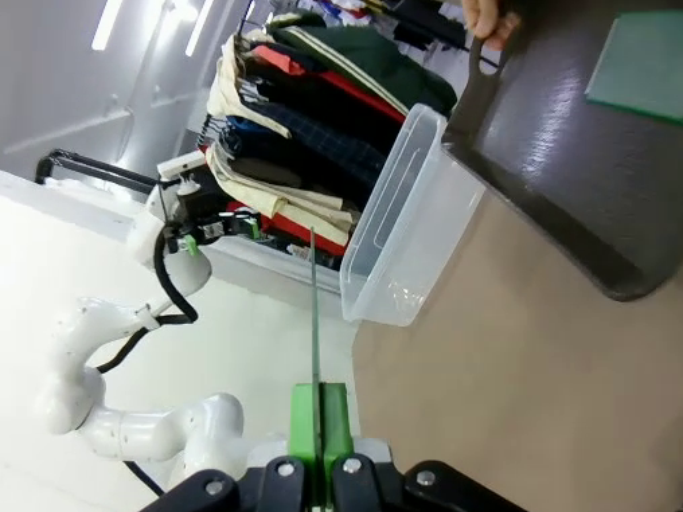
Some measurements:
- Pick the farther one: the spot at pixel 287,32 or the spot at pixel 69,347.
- The spot at pixel 287,32
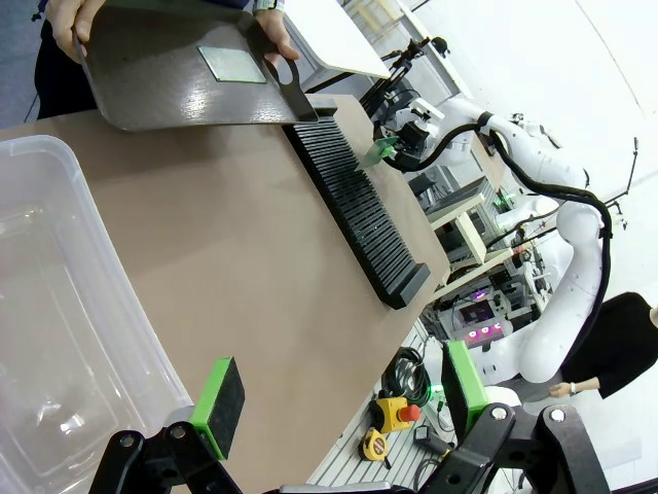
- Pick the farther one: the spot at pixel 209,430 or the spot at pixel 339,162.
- The spot at pixel 339,162
